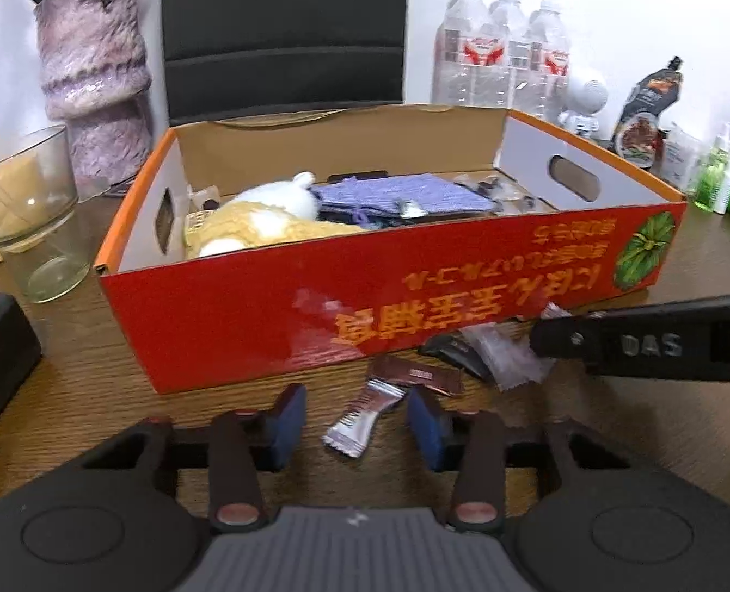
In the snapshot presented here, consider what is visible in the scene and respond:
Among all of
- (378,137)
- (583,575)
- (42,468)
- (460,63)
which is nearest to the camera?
(583,575)

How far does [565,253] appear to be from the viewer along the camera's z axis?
7.33 inches

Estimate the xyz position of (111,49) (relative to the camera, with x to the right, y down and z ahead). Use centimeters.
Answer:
(-25.8, -25.4, 29.9)

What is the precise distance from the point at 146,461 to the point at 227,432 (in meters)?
0.022

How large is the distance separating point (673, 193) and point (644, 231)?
53 millimetres

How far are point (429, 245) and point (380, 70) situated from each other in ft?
1.043

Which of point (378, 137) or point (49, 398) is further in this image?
point (378, 137)

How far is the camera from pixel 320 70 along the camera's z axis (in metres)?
0.373

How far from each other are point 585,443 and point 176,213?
10.80 inches

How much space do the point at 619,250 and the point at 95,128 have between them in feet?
1.600

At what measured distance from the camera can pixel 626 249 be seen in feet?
0.665

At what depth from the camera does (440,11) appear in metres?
0.449

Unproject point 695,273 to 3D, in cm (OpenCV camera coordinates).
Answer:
(28.7, -1.9, 26.6)

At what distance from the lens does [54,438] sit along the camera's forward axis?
14.1 centimetres

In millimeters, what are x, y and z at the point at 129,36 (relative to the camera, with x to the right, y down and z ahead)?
(-250, -278, 313)

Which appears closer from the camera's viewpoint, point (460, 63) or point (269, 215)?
point (269, 215)

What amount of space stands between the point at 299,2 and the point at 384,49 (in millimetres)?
103

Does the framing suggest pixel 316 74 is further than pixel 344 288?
Yes

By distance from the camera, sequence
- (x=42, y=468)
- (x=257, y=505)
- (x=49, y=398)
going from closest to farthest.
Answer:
(x=257, y=505) → (x=42, y=468) → (x=49, y=398)

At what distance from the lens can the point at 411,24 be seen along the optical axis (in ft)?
1.495

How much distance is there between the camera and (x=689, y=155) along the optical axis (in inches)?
15.70

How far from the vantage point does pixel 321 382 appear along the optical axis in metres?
0.179

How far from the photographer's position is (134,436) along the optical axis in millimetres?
82
